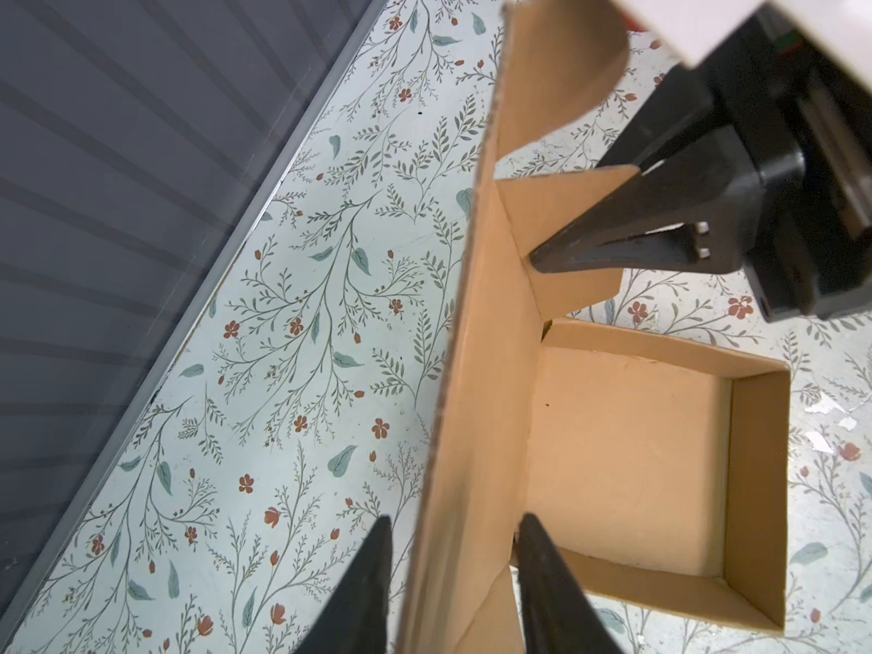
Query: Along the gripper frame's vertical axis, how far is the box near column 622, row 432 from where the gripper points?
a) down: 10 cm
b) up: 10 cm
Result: a) down: 10 cm
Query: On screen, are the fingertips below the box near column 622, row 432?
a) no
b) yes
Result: b) yes
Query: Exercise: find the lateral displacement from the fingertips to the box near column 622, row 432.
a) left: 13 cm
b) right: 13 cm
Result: b) right: 13 cm
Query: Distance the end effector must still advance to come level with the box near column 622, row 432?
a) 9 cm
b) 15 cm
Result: b) 15 cm
